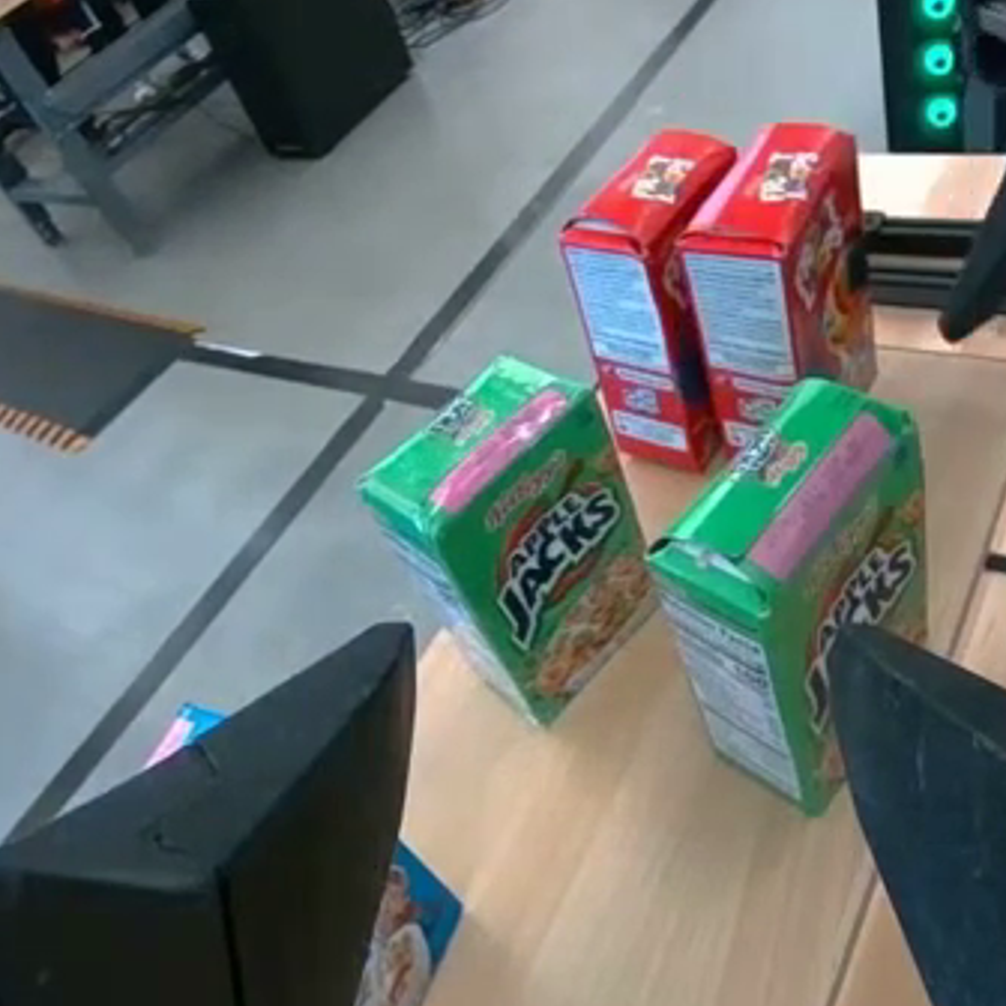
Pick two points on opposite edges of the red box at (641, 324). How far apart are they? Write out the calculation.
Real span ~ 13.3 cm
Edge pixels: (634, 454), (651, 140)
Span in the image = sqrt((651 - 634)**2 + (454 - 140)**2) = 314 px
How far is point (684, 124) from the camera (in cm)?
280.3
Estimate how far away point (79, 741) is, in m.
1.877
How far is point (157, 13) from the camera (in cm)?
306.9
